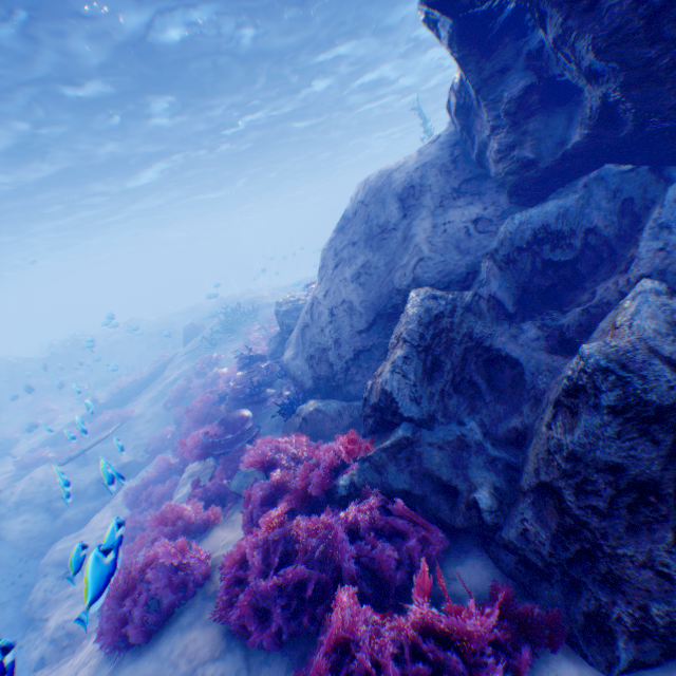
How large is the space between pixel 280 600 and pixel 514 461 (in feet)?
9.04

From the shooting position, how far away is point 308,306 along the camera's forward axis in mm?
7895

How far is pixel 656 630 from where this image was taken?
2.43m

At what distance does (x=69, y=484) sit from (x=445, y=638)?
5366 millimetres

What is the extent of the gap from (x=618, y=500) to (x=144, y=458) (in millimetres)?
15040

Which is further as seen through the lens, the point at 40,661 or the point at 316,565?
the point at 40,661

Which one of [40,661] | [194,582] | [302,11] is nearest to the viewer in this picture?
[194,582]

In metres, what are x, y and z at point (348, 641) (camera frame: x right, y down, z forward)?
(0.08, 2.39, 2.66)

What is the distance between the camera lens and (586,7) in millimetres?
3057

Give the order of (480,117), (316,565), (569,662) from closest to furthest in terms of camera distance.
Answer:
1. (569,662)
2. (316,565)
3. (480,117)

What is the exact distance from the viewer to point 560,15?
128 inches

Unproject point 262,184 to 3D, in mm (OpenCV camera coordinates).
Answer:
(-8651, -17605, 38719)

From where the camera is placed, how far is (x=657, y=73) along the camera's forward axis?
3068 millimetres

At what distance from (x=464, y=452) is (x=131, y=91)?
17177 mm

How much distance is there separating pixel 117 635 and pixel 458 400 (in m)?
4.82

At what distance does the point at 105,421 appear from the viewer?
16.3 meters

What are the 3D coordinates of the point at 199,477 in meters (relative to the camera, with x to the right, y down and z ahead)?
(-2.93, 2.96, 7.14)

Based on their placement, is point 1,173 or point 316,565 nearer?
point 316,565

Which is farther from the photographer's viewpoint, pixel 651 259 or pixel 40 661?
pixel 40 661

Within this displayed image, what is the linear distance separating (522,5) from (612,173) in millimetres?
2321

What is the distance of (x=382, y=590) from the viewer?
3.25m

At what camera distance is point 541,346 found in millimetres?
4121

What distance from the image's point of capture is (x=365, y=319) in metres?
6.73
